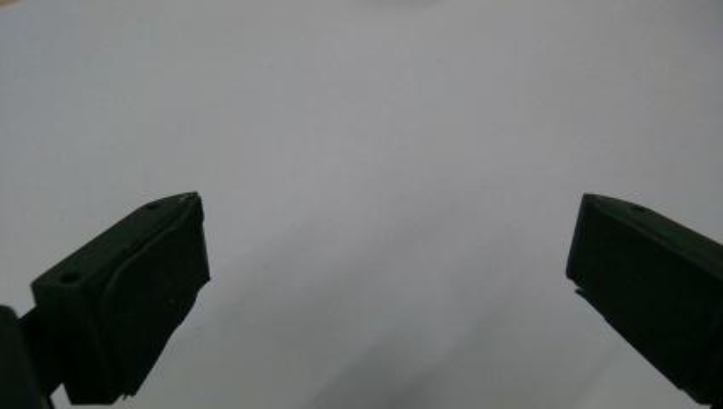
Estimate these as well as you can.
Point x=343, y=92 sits 22.6 cm from the camera.
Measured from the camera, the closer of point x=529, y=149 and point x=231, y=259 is point x=231, y=259.
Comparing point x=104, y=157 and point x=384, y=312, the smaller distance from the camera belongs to point x=384, y=312.
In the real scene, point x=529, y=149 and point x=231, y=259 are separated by 16.0 cm, point to point.
